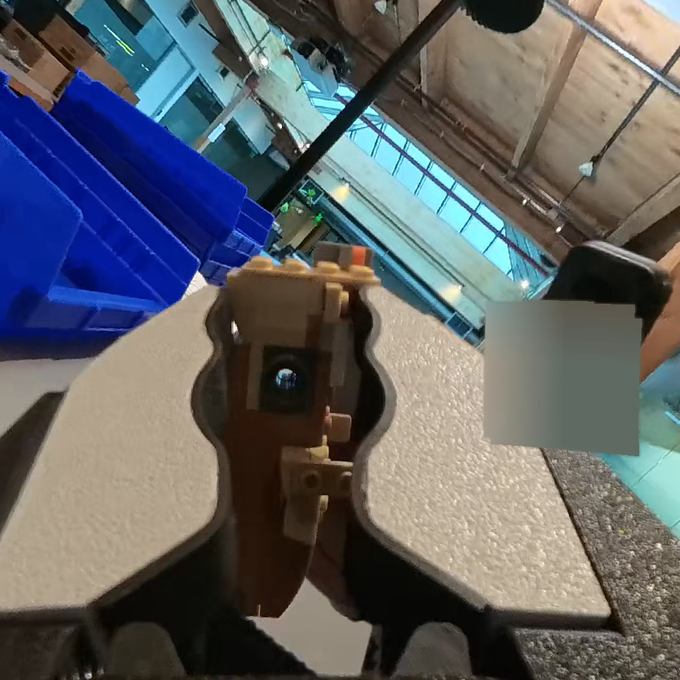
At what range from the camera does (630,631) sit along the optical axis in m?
0.063

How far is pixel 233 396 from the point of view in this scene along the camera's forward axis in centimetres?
13.4

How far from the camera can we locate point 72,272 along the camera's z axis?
0.519 meters

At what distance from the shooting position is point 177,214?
702 millimetres

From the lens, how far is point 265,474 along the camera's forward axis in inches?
5.50

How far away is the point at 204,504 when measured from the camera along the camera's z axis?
0.237ft

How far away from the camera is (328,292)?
0.408ft
